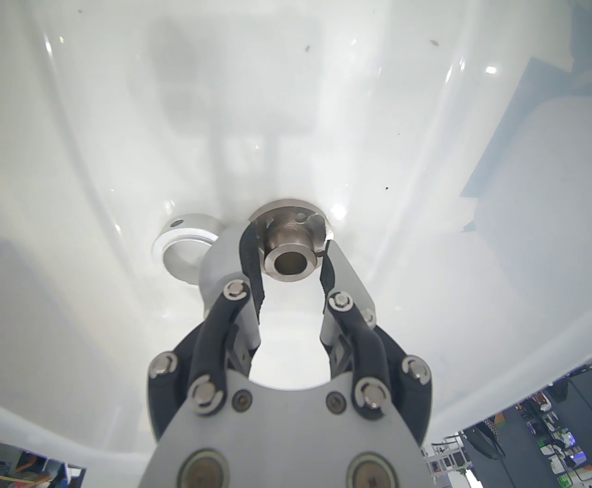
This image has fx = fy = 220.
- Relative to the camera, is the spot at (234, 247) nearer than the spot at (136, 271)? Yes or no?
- Yes.
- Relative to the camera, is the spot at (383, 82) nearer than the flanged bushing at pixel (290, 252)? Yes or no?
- Yes.
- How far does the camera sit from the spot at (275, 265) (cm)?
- 13.4 centimetres.
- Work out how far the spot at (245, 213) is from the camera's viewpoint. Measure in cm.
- 13.0 centimetres.
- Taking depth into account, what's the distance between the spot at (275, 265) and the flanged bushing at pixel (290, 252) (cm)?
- 1.3 centimetres.
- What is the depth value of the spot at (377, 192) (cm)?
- 12.8 centimetres.
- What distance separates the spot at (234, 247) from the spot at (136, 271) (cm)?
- 9.0 centimetres.
